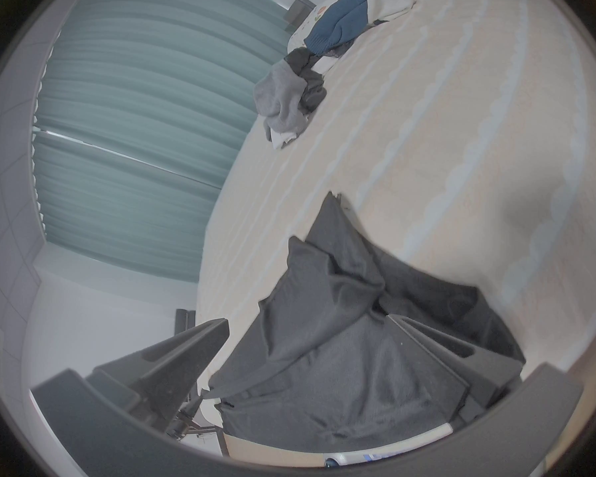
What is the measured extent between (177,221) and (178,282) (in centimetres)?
110.7

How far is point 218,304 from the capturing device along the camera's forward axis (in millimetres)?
536

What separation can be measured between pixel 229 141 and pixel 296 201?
4.701 ft

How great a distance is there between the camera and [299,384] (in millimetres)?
158

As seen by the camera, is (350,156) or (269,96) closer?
(350,156)

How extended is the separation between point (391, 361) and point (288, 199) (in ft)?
0.891

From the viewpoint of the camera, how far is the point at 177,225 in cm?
168.1

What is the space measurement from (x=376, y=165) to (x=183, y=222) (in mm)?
2034

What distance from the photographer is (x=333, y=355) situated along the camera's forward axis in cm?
13.9

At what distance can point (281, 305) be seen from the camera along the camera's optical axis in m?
0.226

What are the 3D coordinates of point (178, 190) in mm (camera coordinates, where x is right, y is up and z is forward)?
(-1167, 460, 1444)

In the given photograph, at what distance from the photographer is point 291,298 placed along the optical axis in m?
0.212

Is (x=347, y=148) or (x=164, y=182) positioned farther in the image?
(x=164, y=182)

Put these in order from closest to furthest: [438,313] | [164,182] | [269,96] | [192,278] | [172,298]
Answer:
[438,313], [269,96], [164,182], [172,298], [192,278]

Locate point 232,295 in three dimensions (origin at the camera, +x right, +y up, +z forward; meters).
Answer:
(-0.172, -0.151, 0.425)

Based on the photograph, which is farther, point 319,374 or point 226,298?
point 226,298

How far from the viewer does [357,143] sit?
7.59 inches

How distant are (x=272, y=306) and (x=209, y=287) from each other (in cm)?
63.1

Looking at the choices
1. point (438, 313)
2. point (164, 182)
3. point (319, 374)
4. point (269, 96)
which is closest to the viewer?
point (438, 313)

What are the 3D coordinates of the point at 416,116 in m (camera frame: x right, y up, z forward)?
(0.122, 0.126, 0.130)

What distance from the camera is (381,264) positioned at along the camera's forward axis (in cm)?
13.6

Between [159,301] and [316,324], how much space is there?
2648mm

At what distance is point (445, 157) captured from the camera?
0.105 m
